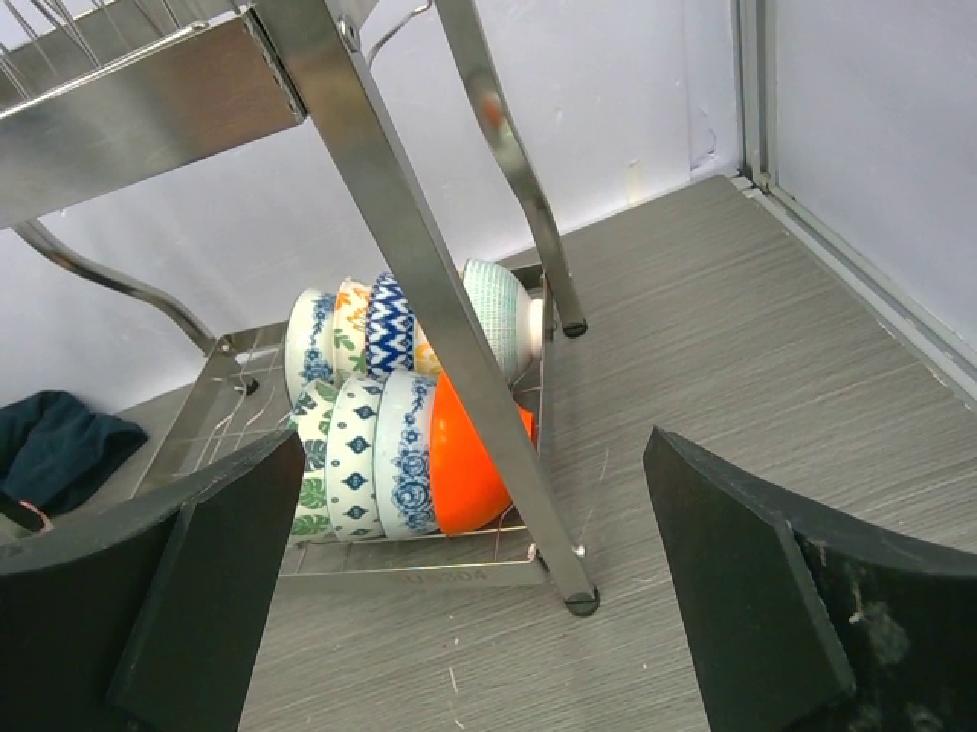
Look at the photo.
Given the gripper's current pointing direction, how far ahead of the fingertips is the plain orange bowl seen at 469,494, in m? The plain orange bowl seen at 469,494 is 0.091 meters ahead.
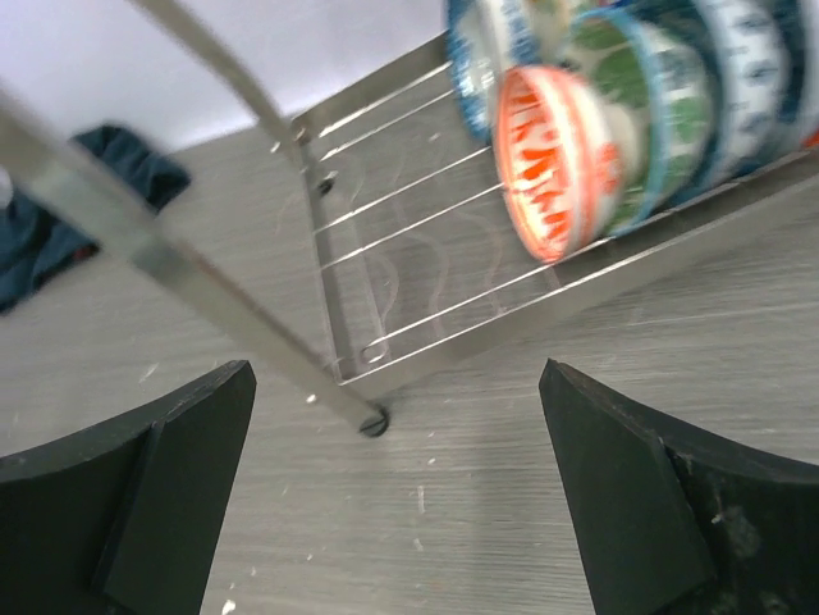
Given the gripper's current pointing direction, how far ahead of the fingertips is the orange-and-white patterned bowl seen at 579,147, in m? The orange-and-white patterned bowl seen at 579,147 is 0.135 meters ahead.
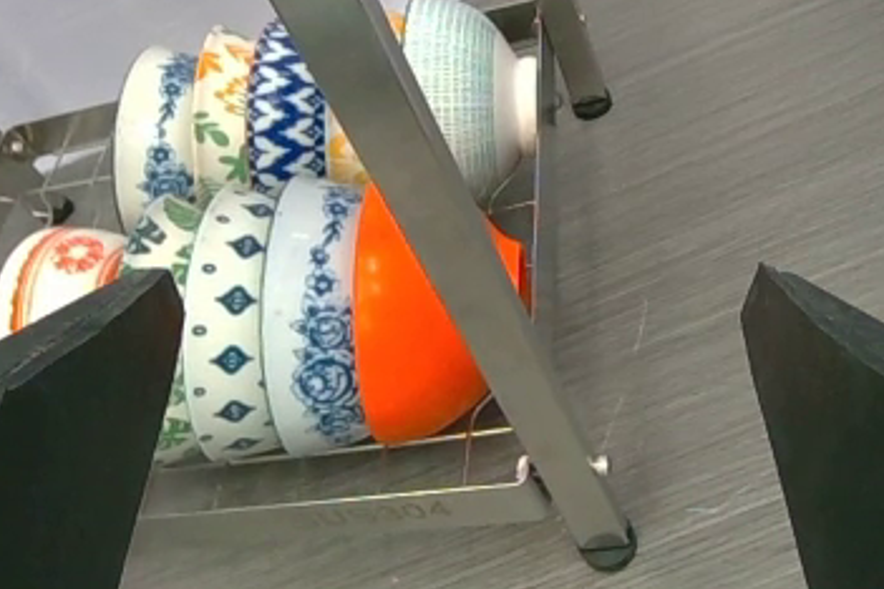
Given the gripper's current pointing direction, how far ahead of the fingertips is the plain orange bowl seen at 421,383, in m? The plain orange bowl seen at 421,383 is 0.091 meters ahead.
